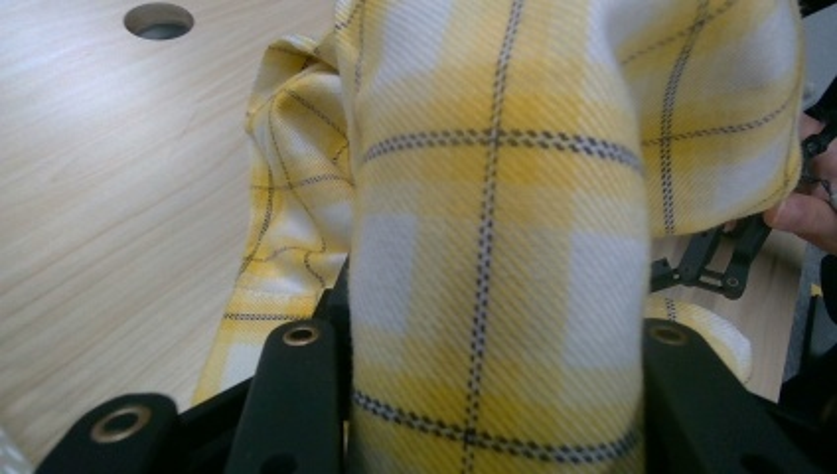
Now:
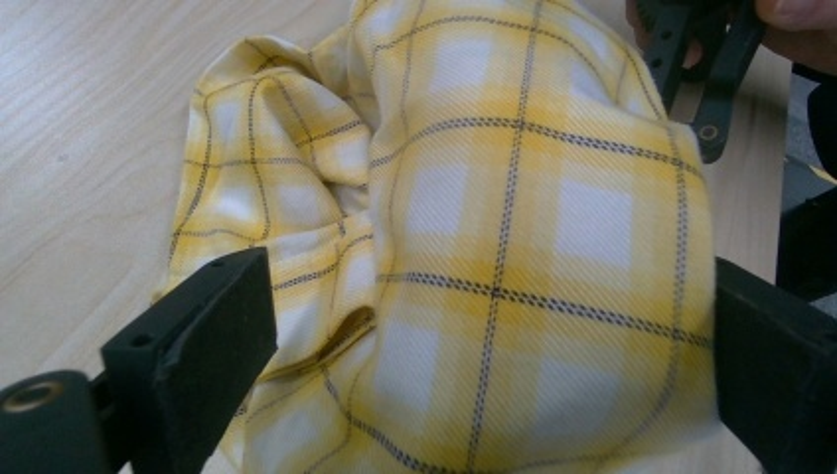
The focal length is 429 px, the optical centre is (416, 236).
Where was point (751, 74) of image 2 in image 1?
[773, 242]
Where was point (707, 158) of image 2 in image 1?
[732, 296]
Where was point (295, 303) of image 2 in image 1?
hidden
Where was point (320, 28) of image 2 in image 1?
hidden
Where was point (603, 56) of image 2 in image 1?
moved
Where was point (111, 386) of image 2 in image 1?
on the gripper
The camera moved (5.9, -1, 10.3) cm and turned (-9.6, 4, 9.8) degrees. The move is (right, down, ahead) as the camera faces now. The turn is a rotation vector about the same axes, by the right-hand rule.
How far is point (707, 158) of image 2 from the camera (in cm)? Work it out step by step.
In image 1: (732, 296)
Lens distortion: small
With the camera's turn undone = (732, 296) rotated by (9.6, -4, -9.8) degrees = (688, 173)
Shift in x = 688 - 707 = -19 px
Pixels from centre = 688 - 416 = 272 px
Depth = (focal length * move right - pixels from centre * move ahead) / shift = (429 * 5.9 - 272 * 10.3) / (-19) = (2531.1 - 2801.6) / (-19) = -270.5 / (-19) = 14.2 cm
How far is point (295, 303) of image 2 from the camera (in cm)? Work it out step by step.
In image 1: hidden, so can't triangulate
Depth ≈ 12.4 cm
